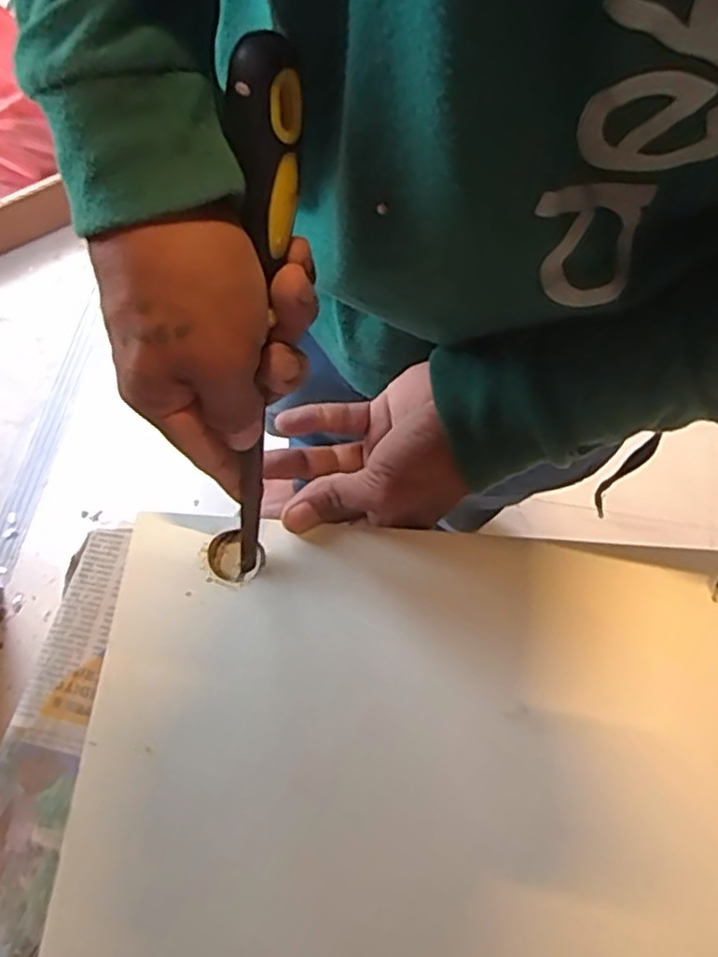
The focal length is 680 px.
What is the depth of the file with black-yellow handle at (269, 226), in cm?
30.5
